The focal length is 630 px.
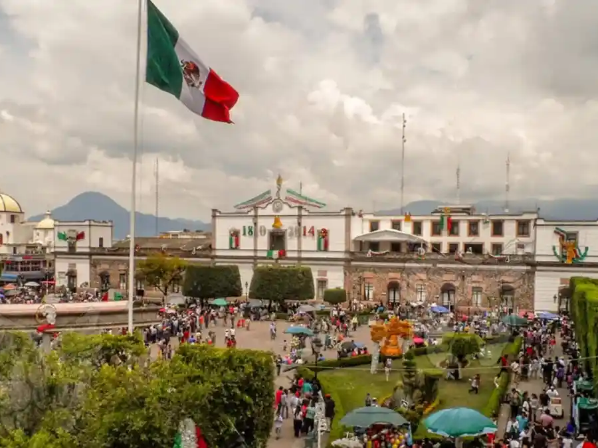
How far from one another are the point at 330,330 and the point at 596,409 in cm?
2039

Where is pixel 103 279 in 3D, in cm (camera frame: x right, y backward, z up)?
(-1931, -6201, -547)

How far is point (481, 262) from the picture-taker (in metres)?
49.0

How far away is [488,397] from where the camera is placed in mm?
21975

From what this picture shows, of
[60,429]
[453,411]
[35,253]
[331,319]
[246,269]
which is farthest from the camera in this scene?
[35,253]

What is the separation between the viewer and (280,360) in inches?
1001

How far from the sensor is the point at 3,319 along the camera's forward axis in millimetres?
28017

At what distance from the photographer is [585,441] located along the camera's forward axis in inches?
606

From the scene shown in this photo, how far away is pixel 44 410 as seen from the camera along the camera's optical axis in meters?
11.4

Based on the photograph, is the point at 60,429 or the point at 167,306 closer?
the point at 60,429

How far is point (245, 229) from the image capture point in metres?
57.7

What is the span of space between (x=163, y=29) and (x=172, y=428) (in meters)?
9.21

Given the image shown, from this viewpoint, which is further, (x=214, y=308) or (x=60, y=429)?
(x=214, y=308)

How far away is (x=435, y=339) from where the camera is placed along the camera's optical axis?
3385 cm

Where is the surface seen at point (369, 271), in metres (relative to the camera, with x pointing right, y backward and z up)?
(5.96, -53.22, -4.01)

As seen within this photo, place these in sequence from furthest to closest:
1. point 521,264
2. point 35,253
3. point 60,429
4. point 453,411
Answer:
point 35,253 → point 521,264 → point 453,411 → point 60,429

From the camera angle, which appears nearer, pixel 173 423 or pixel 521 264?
pixel 173 423

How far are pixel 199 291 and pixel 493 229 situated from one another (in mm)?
25227

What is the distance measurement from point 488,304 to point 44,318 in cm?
3350

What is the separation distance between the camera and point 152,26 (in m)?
14.9

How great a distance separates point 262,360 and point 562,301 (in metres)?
39.7

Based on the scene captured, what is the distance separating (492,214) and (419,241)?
21.9 feet

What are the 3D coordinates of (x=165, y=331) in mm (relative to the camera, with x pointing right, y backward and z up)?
(-6952, -32680, -5619)
